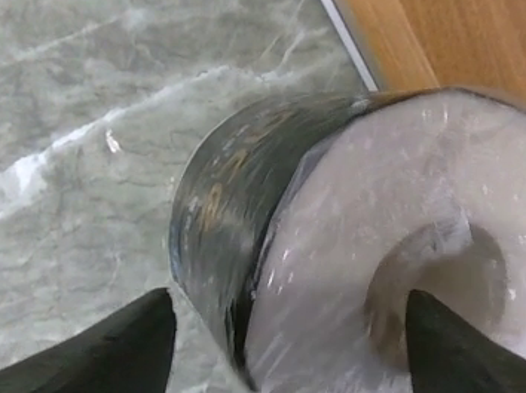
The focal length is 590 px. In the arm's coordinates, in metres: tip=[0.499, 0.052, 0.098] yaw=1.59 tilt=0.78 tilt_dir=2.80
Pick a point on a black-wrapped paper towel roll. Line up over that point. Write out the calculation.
Black-wrapped paper towel roll: at (321, 206)
Where the gripper would land: (287, 304)
Offset right in the image ~ 0.001 m
Offset up in the image ~ 0.028 m
Image right, in the arm's axes = (cos(yaw), sin(yaw)) = (cos(1.59), sin(1.59)) = (-0.019, 1.000)
Image up, in the arm's axes = (-sin(yaw), cos(yaw)) = (-1.000, -0.019)
Move = offset right * image right + offset up * image up = 0.001 * (-0.019, 1.000) + 0.028 * (-1.000, -0.019) = (-0.028, 0.000) m
Target = tip + move = (0.499, 0.052) + (-0.028, 0.000) = (0.471, 0.052) m
Distance to move = sqrt((-0.028)**2 + 0.000**2) = 0.028 m
Lined up to begin with (within 0.02 m)? 0.028 >= 0.02, so no
